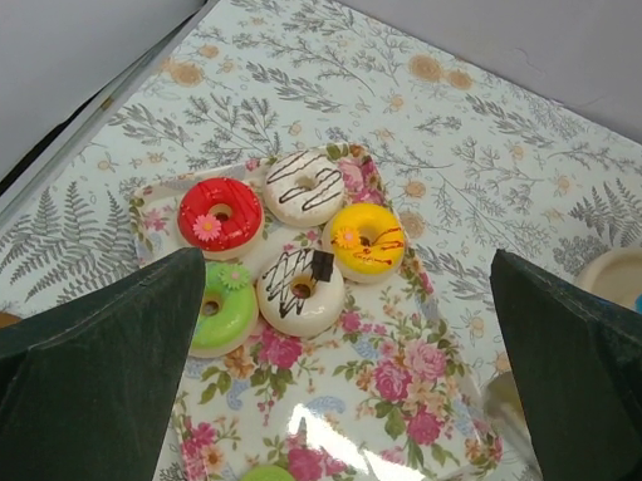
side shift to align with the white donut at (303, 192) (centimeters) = left: 4.1
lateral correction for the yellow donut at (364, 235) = right
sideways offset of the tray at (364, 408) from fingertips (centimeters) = right: 1.0
